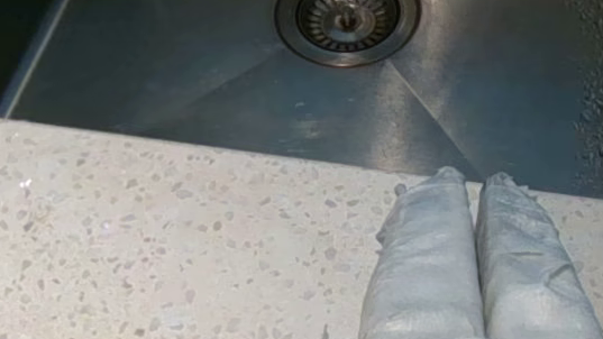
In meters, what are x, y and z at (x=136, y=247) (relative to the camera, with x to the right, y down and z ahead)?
(-0.055, 0.027, 0.253)

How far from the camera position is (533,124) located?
0.522 m

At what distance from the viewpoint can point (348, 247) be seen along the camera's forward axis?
241 millimetres

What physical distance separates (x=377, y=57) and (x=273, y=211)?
13.75 inches

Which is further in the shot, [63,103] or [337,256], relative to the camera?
[63,103]

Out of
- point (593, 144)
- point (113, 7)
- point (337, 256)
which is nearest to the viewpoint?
point (337, 256)

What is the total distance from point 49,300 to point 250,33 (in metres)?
0.397

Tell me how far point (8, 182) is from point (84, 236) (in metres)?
0.039

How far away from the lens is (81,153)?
10.96 inches

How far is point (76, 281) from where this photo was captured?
0.249 m

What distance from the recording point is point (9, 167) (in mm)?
279

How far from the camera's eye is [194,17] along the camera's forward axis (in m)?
0.627

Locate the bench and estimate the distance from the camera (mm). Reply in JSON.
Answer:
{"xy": [14, 249], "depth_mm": 259}

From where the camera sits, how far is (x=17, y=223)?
0.869ft

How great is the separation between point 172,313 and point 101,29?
1.451 feet

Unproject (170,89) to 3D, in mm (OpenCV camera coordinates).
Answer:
(-100, -60, 591)

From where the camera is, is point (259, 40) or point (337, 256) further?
point (259, 40)

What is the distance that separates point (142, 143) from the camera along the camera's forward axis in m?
0.278
